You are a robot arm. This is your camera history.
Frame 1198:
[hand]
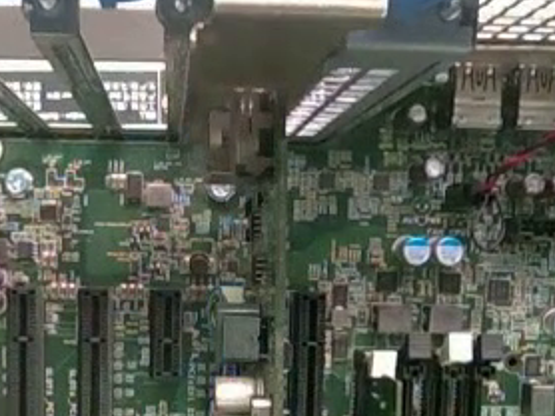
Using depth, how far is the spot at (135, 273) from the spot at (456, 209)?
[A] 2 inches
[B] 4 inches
[B] 4 inches
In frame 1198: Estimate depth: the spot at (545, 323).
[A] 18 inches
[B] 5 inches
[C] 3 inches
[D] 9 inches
[D] 9 inches
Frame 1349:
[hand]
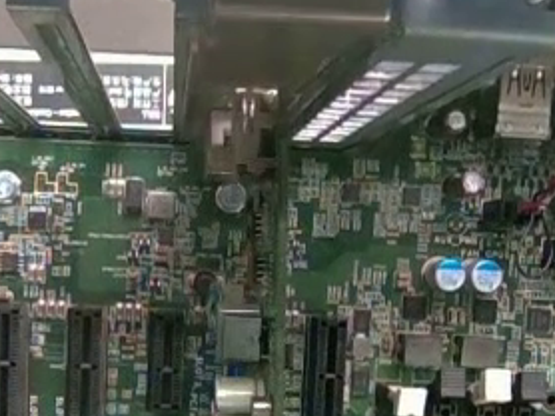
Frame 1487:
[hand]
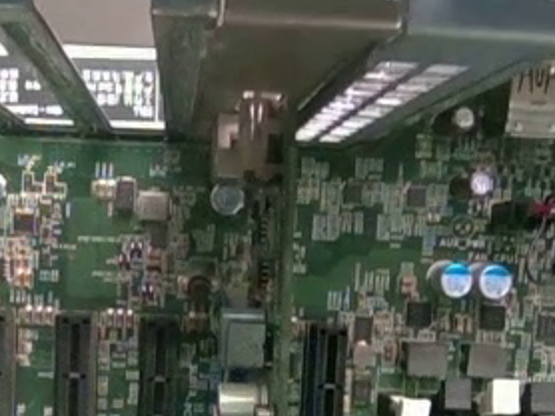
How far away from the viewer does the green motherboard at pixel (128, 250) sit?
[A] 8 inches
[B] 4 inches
[A] 8 inches
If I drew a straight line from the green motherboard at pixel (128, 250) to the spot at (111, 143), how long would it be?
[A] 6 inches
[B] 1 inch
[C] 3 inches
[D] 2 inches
[B] 1 inch
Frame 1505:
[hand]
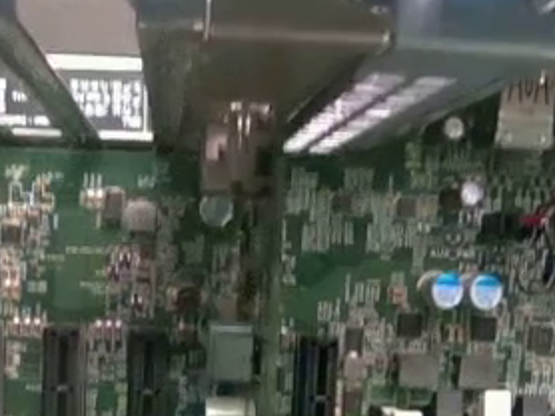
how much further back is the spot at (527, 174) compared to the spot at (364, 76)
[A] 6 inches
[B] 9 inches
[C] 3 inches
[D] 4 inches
[D] 4 inches
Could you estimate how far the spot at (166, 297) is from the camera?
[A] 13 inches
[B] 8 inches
[B] 8 inches
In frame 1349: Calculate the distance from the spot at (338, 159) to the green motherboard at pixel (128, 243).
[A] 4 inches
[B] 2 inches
[B] 2 inches
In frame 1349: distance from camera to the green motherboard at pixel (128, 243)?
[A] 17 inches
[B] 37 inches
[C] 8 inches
[C] 8 inches
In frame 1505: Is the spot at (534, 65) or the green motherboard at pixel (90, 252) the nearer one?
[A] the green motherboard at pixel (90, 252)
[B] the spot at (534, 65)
[B] the spot at (534, 65)
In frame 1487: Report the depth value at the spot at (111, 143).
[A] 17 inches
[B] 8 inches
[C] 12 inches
[B] 8 inches
